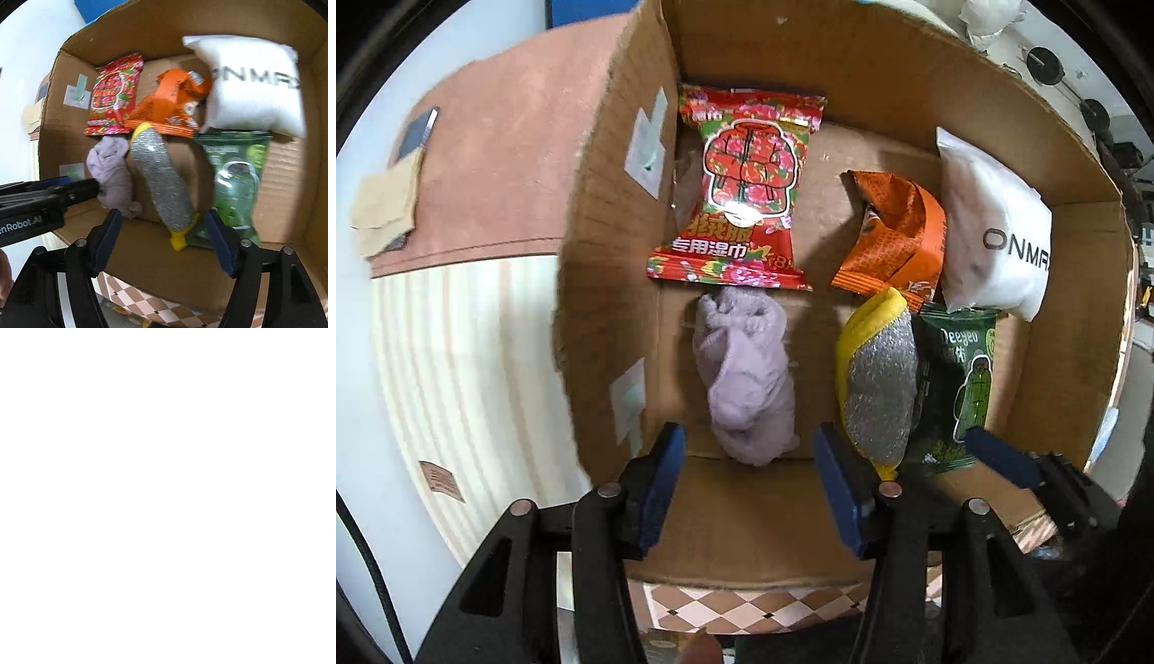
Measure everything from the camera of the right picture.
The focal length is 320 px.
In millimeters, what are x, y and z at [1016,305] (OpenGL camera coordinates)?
(182, 27, -154)

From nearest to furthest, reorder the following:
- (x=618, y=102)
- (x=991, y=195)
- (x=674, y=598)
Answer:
1. (x=618, y=102)
2. (x=991, y=195)
3. (x=674, y=598)

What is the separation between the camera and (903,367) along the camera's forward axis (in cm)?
14.2

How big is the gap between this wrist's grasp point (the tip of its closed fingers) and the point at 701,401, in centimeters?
7.0

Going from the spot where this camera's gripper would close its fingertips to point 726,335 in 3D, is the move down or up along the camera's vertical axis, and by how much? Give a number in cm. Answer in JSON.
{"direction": "up", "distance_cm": 3.9}

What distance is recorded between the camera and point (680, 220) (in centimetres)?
15.3

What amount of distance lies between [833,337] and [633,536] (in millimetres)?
160

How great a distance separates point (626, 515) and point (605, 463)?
49mm

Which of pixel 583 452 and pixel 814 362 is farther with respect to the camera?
pixel 814 362

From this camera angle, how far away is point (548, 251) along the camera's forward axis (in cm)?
17.2

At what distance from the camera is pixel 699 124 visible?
0.416ft

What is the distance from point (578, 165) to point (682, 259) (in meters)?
0.08

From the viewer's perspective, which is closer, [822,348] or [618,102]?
[618,102]

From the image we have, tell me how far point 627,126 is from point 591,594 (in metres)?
0.14

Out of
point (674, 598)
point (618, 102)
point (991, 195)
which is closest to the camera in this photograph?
point (618, 102)

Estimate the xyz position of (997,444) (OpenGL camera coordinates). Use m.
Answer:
(0.138, -0.054, -0.126)

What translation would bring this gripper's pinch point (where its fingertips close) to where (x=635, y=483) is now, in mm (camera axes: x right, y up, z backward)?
(-32, -4, 52)

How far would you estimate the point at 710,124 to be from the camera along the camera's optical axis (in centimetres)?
12.6

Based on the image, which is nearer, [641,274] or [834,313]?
[641,274]

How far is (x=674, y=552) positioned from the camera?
120 millimetres

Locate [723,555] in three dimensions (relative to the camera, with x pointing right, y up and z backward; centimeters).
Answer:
(-1.2, -9.9, -12.4)

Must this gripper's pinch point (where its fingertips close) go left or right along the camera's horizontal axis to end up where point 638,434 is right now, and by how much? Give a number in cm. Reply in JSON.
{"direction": "left", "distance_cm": 5.7}

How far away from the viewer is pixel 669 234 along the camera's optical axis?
0.539 feet

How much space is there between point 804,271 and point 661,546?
16.8cm

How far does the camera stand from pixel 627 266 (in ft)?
0.40

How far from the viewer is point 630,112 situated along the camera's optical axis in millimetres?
86

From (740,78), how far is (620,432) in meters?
0.19
